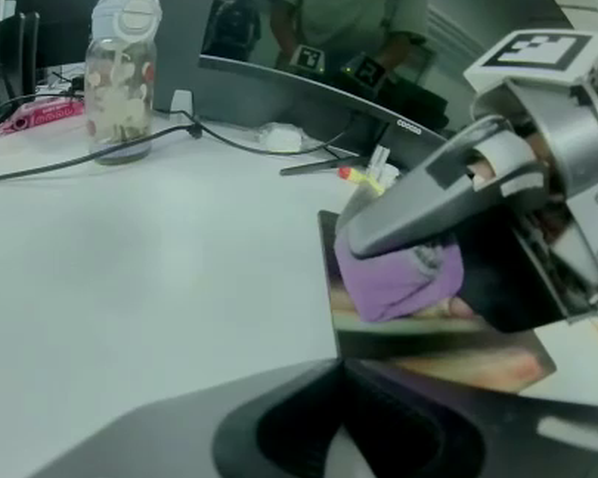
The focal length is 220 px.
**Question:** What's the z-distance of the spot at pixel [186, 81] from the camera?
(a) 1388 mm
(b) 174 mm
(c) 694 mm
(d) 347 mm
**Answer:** d

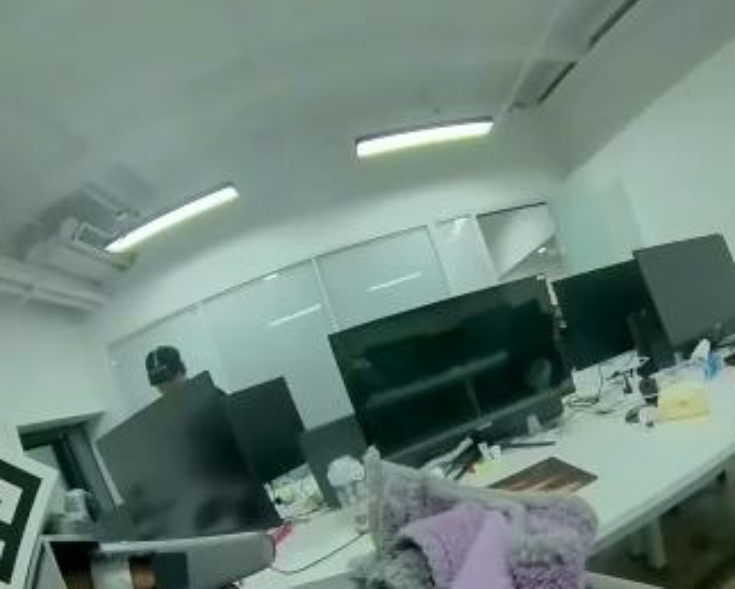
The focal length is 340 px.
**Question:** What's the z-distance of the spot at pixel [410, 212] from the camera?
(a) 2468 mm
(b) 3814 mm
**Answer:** b

